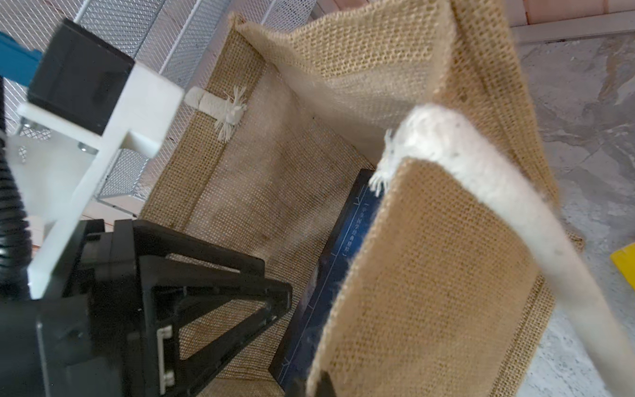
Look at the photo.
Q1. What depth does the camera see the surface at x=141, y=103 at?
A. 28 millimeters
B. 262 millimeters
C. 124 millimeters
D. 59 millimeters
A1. C. 124 millimeters

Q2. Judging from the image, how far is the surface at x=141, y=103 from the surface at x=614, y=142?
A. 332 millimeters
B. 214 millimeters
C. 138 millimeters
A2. A. 332 millimeters

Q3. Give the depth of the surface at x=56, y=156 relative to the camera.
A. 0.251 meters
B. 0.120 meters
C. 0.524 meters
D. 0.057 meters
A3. B. 0.120 meters

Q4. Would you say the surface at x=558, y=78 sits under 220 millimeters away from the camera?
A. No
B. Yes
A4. A. No

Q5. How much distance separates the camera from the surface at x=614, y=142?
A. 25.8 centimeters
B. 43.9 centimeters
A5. A. 25.8 centimeters

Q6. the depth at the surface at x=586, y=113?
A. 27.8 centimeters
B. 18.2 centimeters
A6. A. 27.8 centimeters

